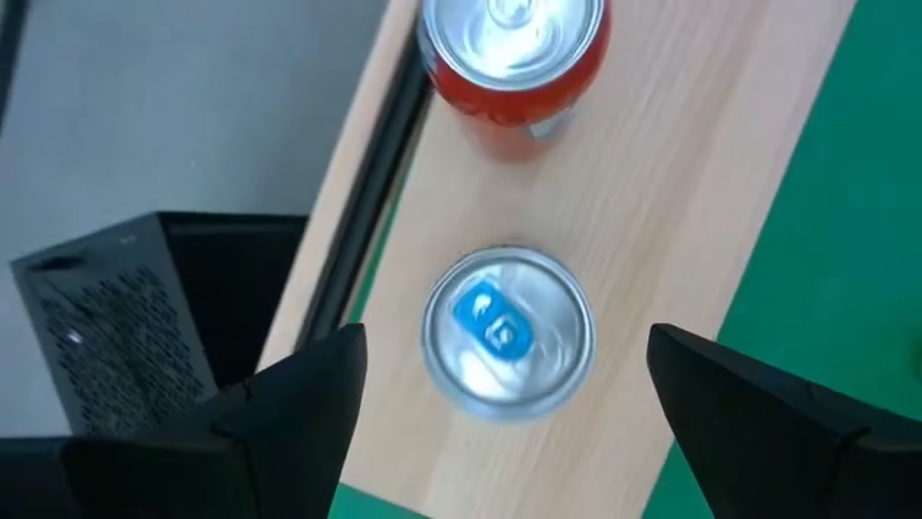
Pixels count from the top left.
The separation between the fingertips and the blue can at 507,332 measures 3.9 centimeters.
